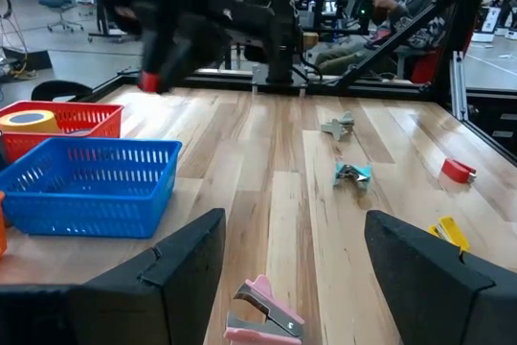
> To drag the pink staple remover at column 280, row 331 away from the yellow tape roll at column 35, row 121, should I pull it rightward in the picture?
Yes.
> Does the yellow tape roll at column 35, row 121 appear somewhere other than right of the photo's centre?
Yes.
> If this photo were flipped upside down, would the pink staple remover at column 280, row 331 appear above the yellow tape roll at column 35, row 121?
Yes.
